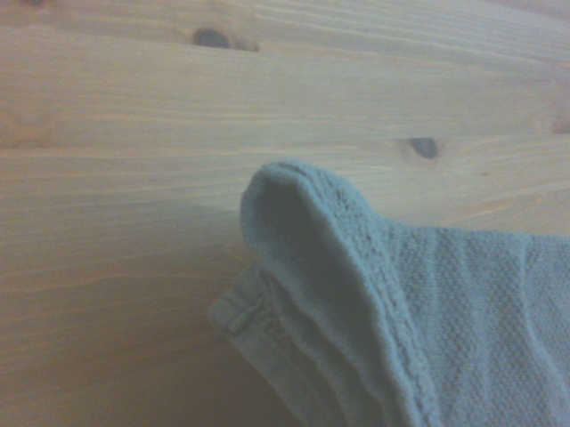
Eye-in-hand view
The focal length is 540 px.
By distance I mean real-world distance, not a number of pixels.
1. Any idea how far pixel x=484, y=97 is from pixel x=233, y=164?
0.222 metres
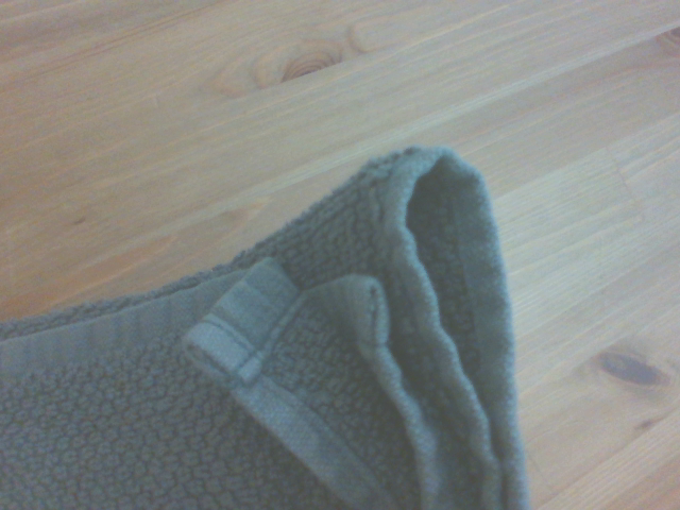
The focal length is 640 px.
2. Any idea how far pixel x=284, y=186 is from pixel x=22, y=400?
0.138 metres
